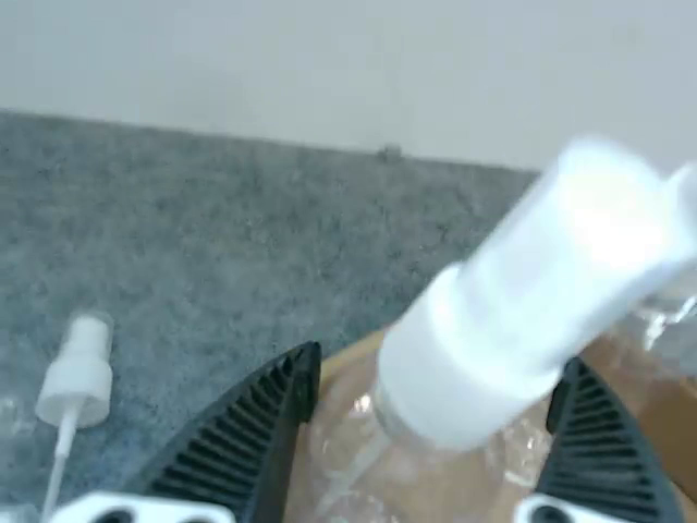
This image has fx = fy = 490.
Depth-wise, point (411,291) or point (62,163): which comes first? Point (411,291)
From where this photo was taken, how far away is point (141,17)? Around 10.5 in
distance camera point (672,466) Around 7.2 in
